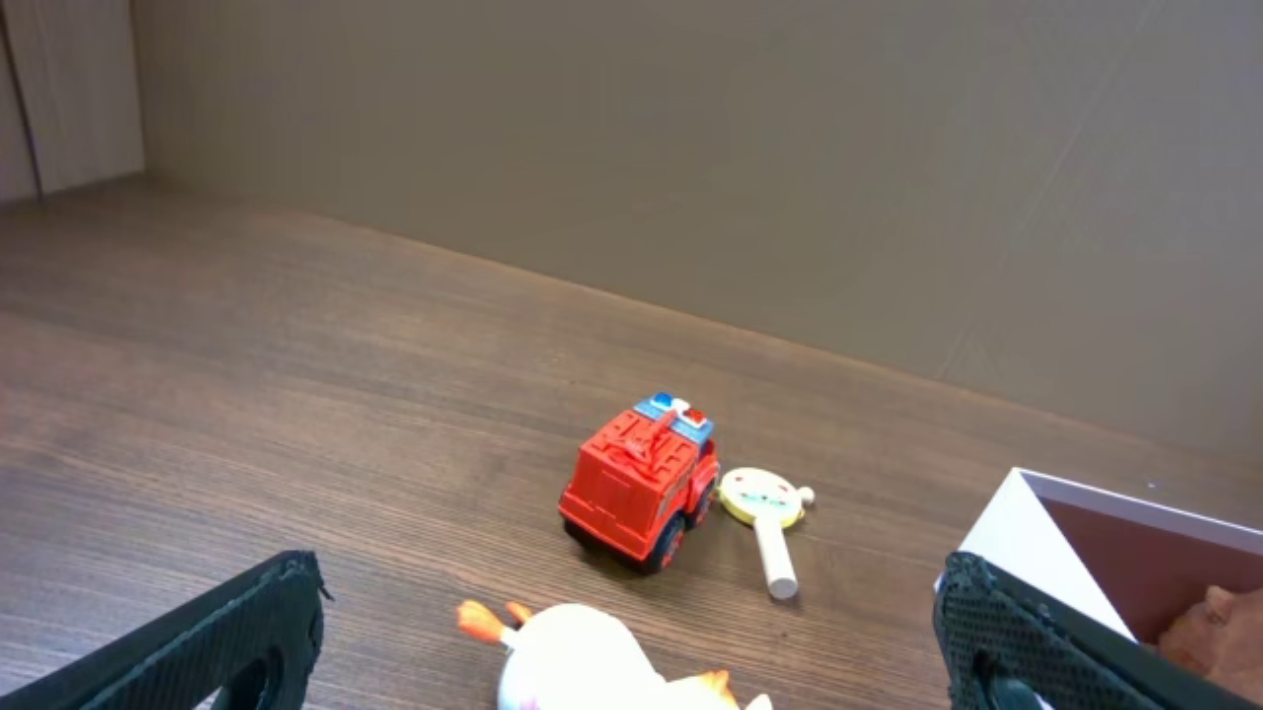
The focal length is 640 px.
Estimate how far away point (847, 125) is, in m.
0.530
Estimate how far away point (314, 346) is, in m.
0.437
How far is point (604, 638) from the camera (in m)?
0.250
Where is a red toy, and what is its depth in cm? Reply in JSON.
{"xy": [646, 470], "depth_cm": 29.8}
